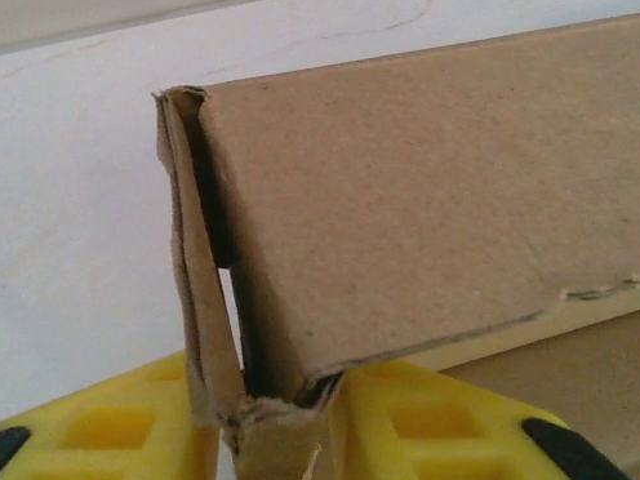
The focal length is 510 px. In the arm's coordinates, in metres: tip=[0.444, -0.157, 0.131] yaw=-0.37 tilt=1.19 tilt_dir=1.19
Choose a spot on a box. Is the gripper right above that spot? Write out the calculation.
Box: at (444, 208)
Spot straight below the gripper: (275, 371)
Gap right in the picture ~ 0.024 m
Gap up in the picture ~ 0.009 m
Picture right, in the arm's axes = (cos(yaw), sin(yaw)) = (cos(-0.37), sin(-0.37)) = (0.932, -0.362)
Picture up, in the arm's axes = (-sin(yaw), cos(yaw)) = (0.362, 0.932)
Move = gap right * picture right + gap up * picture up = 0.024 * (0.932, -0.362) + 0.009 * (0.362, 0.932) = (0.026, 0.000) m
Goal = tip + move = (0.444, -0.157) + (0.026, 0.000) = (0.470, -0.157) m
Distance to move = sqrt(0.026**2 + 0.000**2) = 0.026 m
Lined up (within 0.02 m)? 0.026 >= 0.02, so no
